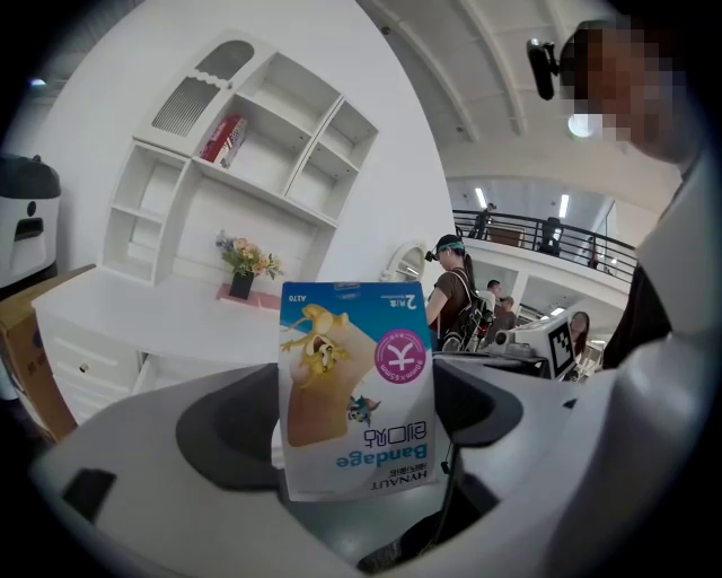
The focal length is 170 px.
Compare the depth of point (367, 175) and point (359, 355); which is closer to the camera? Tell me briefly.
Going with point (359, 355).

What is the true 3D distance from point (414, 435) to point (388, 140)? Roughly is fine. Tell me briefly.
About 63 inches.

What distance is point (414, 435) from the camera at? Roughly is fine. Tell me briefly.
Estimated at 3 inches.

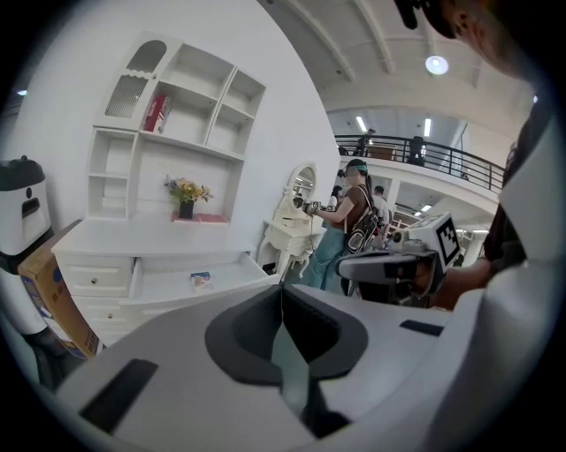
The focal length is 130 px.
Compare the depth of point (364, 150) and point (248, 216); which is closer to the camera? Tell me briefly.
Going with point (248, 216).

What is the true 3D distance from point (248, 216) to point (390, 130)? Roughly is fine. Tell me briefly.
About 214 inches.

What distance is point (231, 261) from the camera at? Roughly is fine. Tell me briefly.
Estimated at 29 inches.

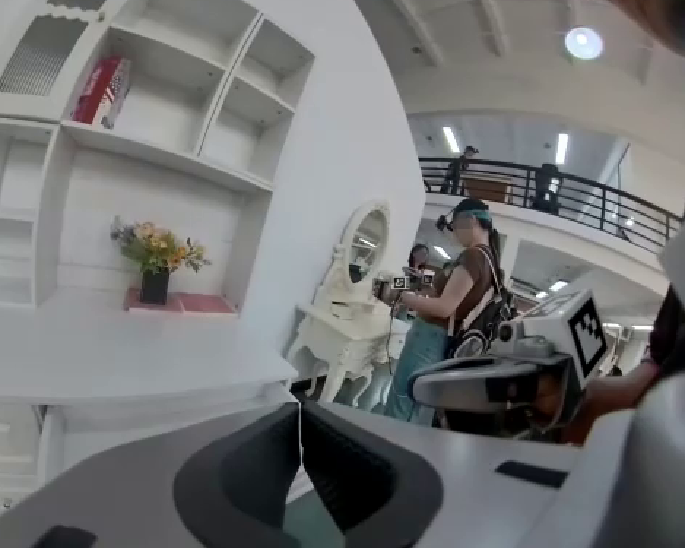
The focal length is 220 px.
Compare the depth of point (145, 303) and point (336, 339); which is closer to the camera? Tell me briefly.
Going with point (145, 303).

What is the true 3D distance from point (145, 303) to point (211, 342)? Roughly is fine. Tell me briefly.
About 12 inches.

What distance is point (211, 342) from the camera at? Roughly is fine. Tell me briefly.
Estimated at 21 inches.

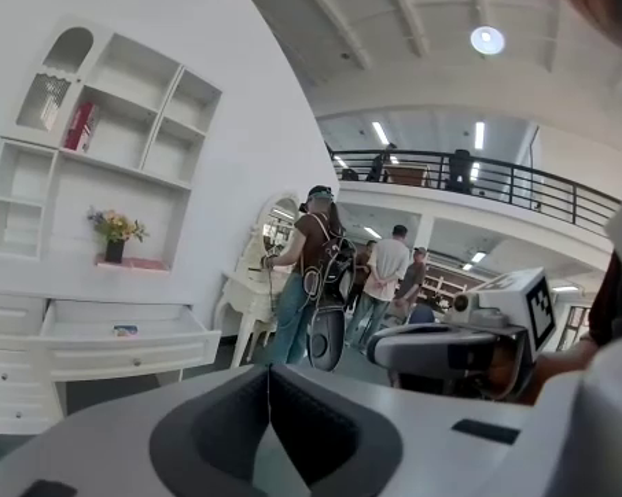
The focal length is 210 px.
Compare the depth of point (214, 186) and point (434, 271); which is closer to the camera? Tell me briefly.
Going with point (214, 186).

What is the true 3D distance from point (437, 164) to point (434, 271)? Roughly is fine. Tell me briefly.
About 110 inches.

What distance is point (435, 179) from the camera at? Roughly is fine. Tell me briefly.
Estimated at 149 inches.

